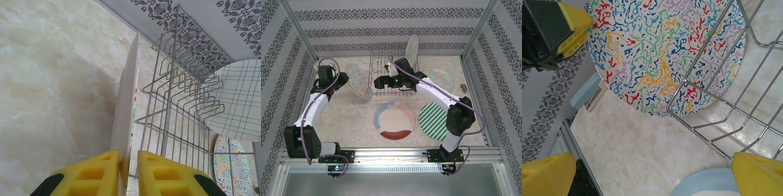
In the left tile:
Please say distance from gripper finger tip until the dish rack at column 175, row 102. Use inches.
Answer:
It's 15.5 inches.
